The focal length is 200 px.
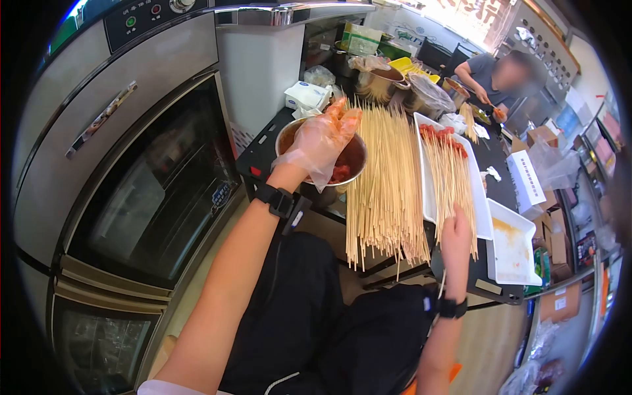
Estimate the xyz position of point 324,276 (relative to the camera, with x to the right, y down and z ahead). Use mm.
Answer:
(7, 149, 365)

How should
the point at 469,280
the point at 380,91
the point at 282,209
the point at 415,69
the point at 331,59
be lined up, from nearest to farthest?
1. the point at 282,209
2. the point at 469,280
3. the point at 380,91
4. the point at 331,59
5. the point at 415,69

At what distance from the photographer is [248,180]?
41.7 centimetres

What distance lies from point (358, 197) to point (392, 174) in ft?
0.360

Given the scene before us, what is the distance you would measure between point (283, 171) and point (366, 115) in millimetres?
394

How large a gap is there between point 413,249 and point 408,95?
533 millimetres

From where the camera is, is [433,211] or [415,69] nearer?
[433,211]

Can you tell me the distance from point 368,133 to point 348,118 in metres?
0.229

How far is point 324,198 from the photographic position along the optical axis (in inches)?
16.71

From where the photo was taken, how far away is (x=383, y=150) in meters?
0.485

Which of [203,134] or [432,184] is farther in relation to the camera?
[203,134]

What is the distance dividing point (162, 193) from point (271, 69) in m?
0.437

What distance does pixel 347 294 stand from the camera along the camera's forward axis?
2.281 feet

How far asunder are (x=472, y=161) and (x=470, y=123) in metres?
0.393

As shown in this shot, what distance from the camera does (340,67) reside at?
27.44 inches

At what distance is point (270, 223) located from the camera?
0.260 meters

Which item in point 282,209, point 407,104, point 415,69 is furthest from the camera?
point 415,69

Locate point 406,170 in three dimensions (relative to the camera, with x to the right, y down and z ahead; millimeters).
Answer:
(211, -69, 465)

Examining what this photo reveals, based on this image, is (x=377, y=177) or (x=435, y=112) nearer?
(x=377, y=177)

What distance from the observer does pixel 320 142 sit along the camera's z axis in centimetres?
28.1

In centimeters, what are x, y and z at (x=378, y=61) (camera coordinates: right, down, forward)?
(17.8, -41.9, 49.9)

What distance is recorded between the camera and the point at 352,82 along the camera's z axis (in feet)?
2.321

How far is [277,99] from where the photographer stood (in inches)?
19.34
